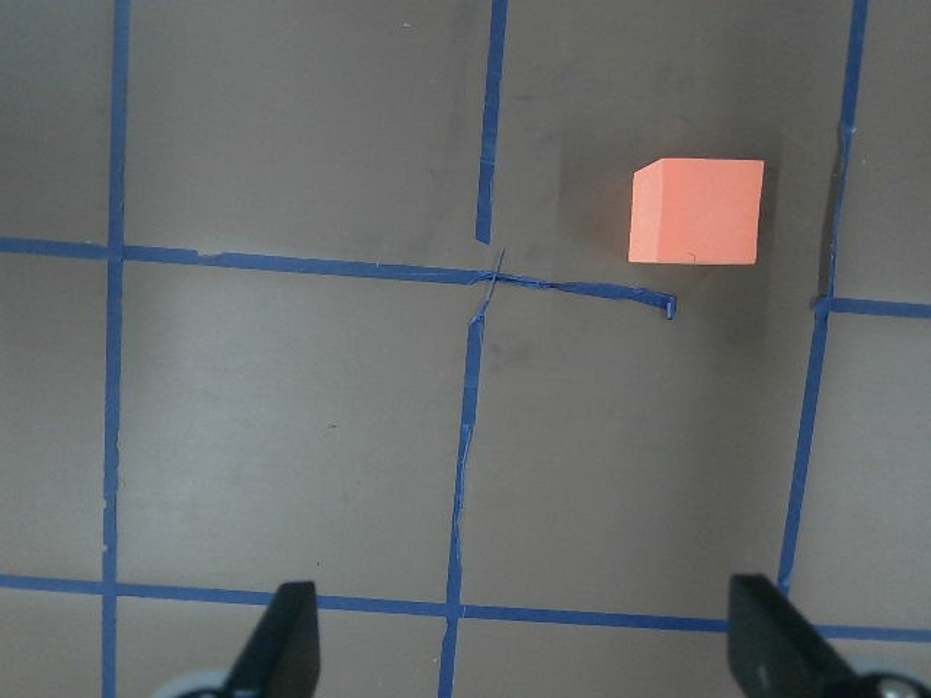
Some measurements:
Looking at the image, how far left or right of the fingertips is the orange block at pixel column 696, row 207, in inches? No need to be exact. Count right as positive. 5
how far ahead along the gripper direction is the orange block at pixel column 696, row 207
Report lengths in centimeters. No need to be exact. 25
